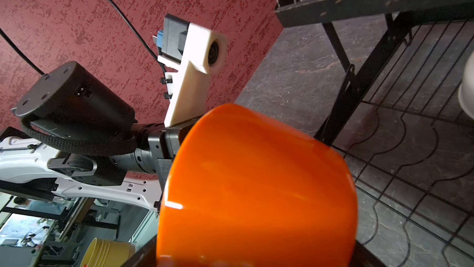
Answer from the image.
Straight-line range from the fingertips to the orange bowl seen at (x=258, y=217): 40 millimetres.
